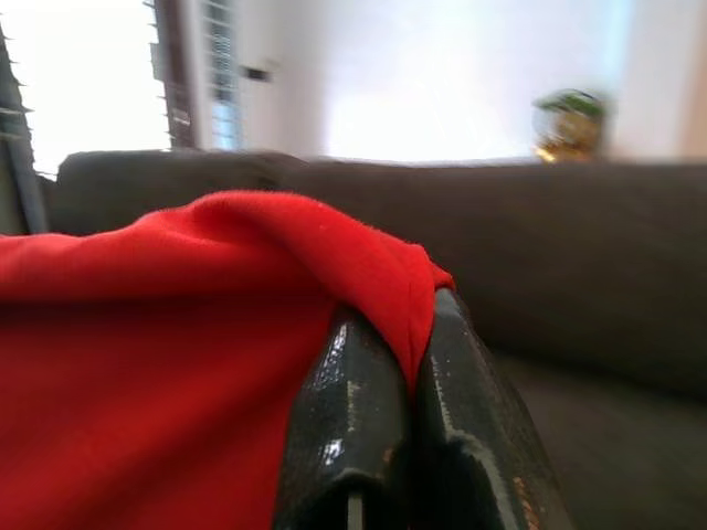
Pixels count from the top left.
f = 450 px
Q: What's the as-the-crow-flies distance from pixel (102, 400) to pixel (45, 258) (centimetres)?
A: Best guess: 3.7 cm.
Q: Which is closer to where the photo was taken from, pixel (60, 253) or pixel (316, 219)?
A: Pixel (316, 219) is the nearer one.
Q: Pixel (102, 400) is it farther from camera than pixel (254, 170)?
A: no
Q: Need depth of pixel (45, 258) from the camera. Measure in centimetres.
A: That's 10.7 cm.
